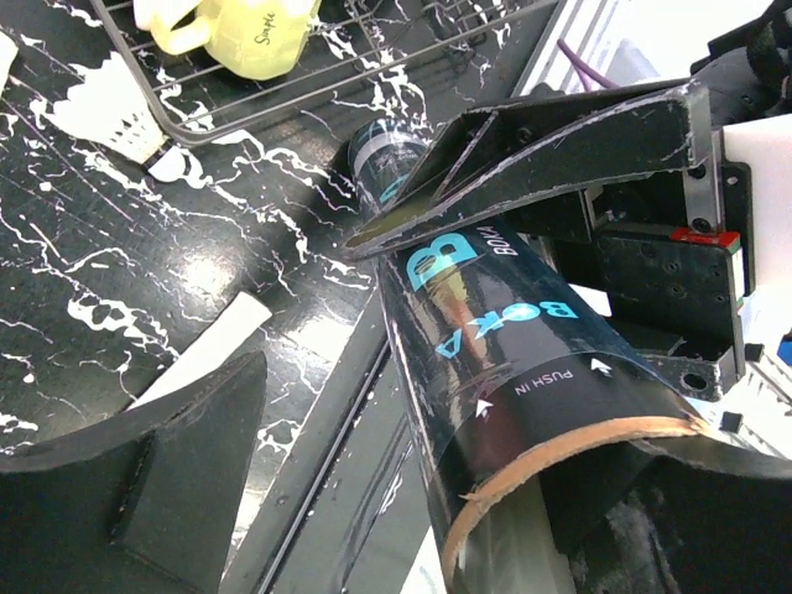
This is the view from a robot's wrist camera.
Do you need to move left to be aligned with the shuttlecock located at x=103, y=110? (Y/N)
Y
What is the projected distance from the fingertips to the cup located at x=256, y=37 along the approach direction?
27.0 centimeters
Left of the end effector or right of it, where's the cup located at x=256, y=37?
Left
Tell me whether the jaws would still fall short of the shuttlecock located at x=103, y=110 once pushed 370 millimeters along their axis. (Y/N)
N
